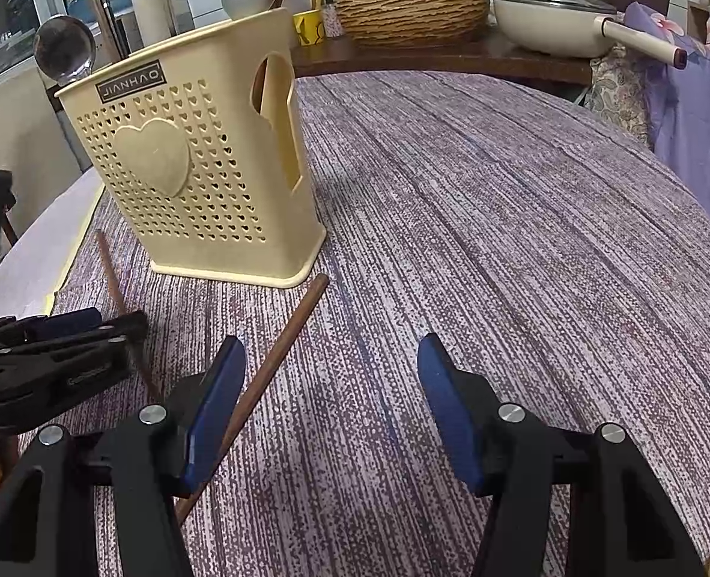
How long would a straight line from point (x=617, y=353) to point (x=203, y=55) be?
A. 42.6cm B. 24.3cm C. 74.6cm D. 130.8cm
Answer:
B
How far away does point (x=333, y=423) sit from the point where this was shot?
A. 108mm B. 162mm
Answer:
B
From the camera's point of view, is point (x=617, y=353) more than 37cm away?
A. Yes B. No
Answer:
B
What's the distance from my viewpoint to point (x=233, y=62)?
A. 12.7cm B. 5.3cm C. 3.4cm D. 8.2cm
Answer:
A
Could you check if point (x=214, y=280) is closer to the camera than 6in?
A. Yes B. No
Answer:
B
